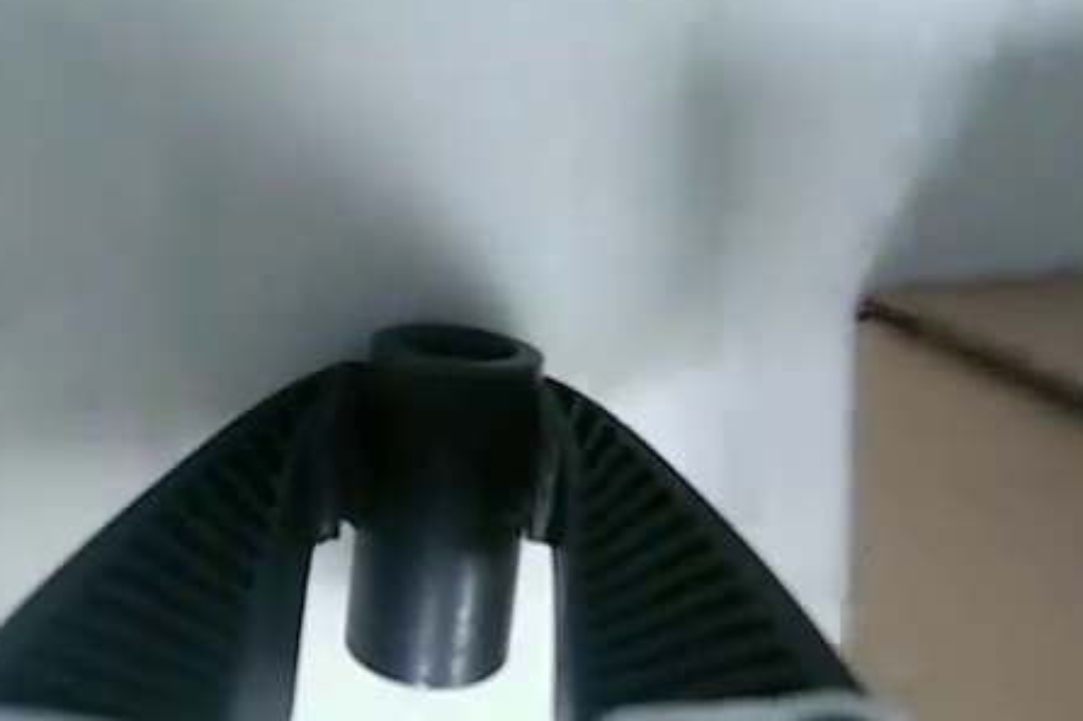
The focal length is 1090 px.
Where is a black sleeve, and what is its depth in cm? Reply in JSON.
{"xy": [445, 511], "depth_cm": 12.9}
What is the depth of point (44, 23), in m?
0.137
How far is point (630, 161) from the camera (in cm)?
15.5
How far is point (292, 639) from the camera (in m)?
0.108
